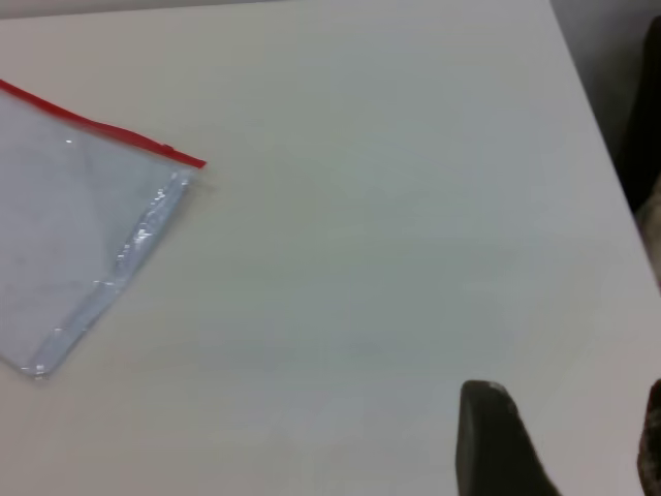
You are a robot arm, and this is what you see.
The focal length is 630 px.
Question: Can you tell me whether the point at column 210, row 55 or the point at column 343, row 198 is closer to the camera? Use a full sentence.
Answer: In the comparison between the point at column 210, row 55 and the point at column 343, row 198, the closer to the camera is the point at column 343, row 198.

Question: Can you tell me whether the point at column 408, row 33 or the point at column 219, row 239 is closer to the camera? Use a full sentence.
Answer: In the comparison between the point at column 408, row 33 and the point at column 219, row 239, the closer to the camera is the point at column 219, row 239.

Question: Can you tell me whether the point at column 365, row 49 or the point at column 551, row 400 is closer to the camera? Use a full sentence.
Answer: In the comparison between the point at column 365, row 49 and the point at column 551, row 400, the closer to the camera is the point at column 551, row 400.

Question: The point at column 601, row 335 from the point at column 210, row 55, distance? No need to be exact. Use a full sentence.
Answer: Going straight from the point at column 601, row 335 to the point at column 210, row 55 covers 494 mm.

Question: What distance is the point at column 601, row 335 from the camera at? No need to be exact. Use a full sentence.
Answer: The camera's distance to the point at column 601, row 335 comes out to 504 mm.

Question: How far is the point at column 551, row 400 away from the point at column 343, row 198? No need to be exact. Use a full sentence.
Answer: Measured in 3D, the distance from the point at column 551, row 400 to the point at column 343, row 198 is 249 mm.

